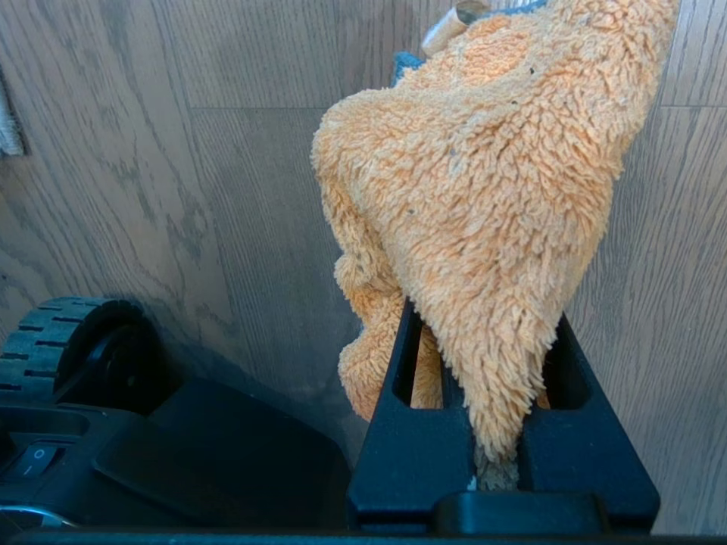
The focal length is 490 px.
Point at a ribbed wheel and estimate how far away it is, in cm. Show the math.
Location: (48, 345)
Opposite edges: (30, 311), (78, 366)
Size in the image = √((78 - 30)² + (366 - 311)²) = 73 px
True size ≈ 6.1 cm
Distance = focal length × true size / size in the image = 490 × 6.1 / 73 = 40.9 cm
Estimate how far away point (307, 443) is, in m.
0.52
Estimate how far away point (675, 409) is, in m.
0.53
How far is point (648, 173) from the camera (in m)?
0.41
